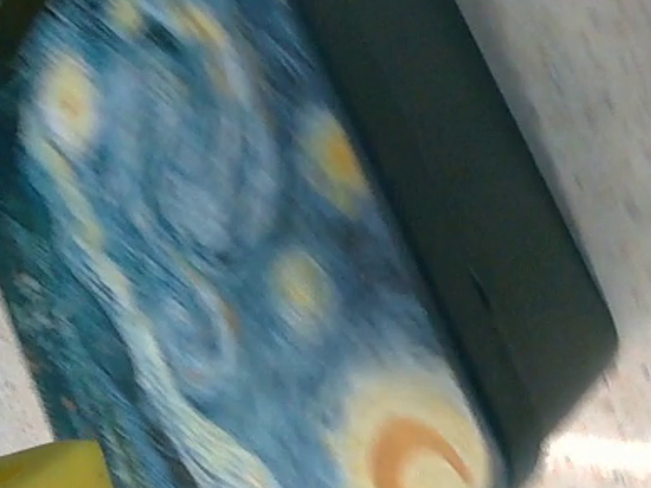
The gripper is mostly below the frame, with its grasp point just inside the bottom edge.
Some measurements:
**Question:** aligned with the blue swirl-painted tin box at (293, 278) within 5 cm? Reply YES or NO.
**Answer:** YES

**Question:** What's the range from the camera to the blue swirl-painted tin box?
**Answer:** about 12 cm

